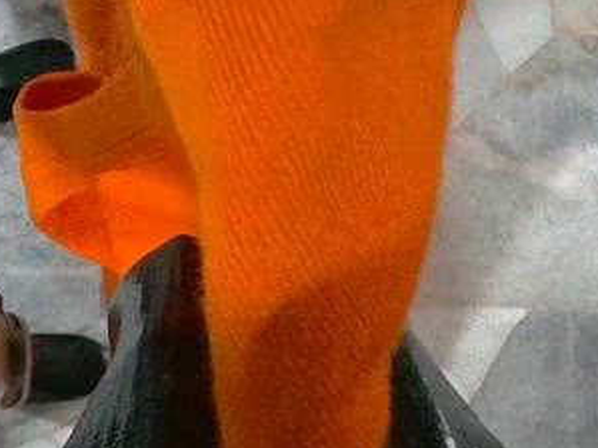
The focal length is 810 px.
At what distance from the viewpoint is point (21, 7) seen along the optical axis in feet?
2.779

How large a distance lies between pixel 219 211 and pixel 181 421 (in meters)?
0.017

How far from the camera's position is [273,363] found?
0.193 feet

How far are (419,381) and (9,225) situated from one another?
0.778 metres

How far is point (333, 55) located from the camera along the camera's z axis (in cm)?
6.2

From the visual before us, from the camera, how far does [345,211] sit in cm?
6.0

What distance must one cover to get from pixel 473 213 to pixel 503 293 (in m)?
0.089

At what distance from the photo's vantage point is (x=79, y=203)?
0.136 metres

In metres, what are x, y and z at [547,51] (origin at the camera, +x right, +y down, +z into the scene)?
(0.264, -0.186, 0.927)

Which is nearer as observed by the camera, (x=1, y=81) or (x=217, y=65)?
(x=217, y=65)

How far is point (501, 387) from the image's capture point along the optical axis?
33.74 inches

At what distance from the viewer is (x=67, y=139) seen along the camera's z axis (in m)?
0.130

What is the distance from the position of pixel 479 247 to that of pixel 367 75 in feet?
2.738

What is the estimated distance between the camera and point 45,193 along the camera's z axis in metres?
0.137

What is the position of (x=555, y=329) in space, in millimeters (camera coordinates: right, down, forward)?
(262, 110, 875)

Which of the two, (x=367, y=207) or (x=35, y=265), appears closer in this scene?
(x=367, y=207)

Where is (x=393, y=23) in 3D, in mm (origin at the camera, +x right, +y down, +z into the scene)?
(7, -15, 64)

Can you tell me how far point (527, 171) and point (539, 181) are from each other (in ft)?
0.054

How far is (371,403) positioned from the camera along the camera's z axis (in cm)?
6.1

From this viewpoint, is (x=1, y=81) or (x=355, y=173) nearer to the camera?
(x=355, y=173)
